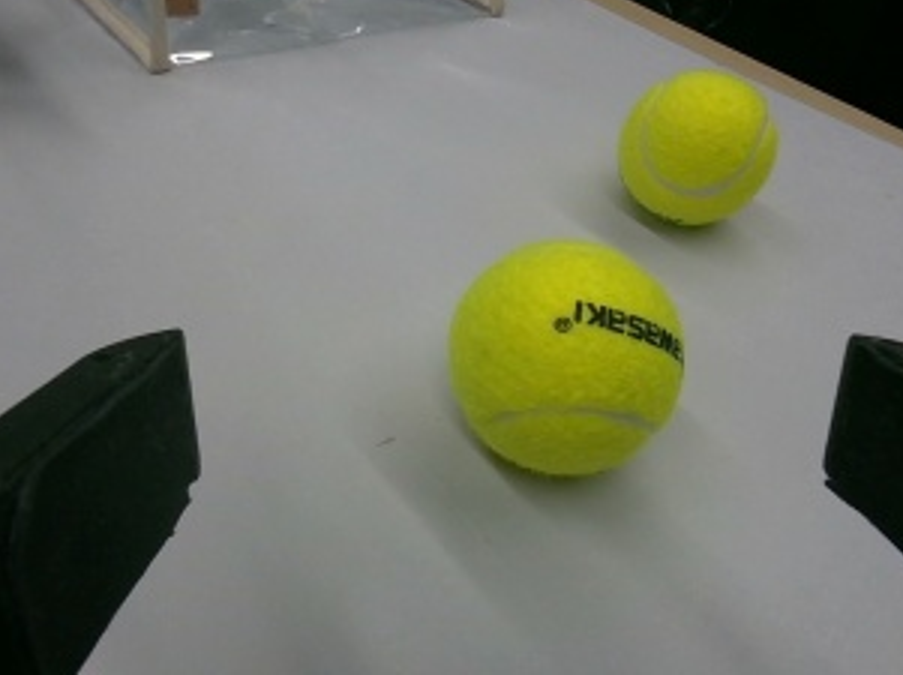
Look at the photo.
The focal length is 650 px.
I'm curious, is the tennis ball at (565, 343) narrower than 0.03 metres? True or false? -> false
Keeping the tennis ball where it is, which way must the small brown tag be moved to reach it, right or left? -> right
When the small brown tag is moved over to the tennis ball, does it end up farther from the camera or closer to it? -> closer
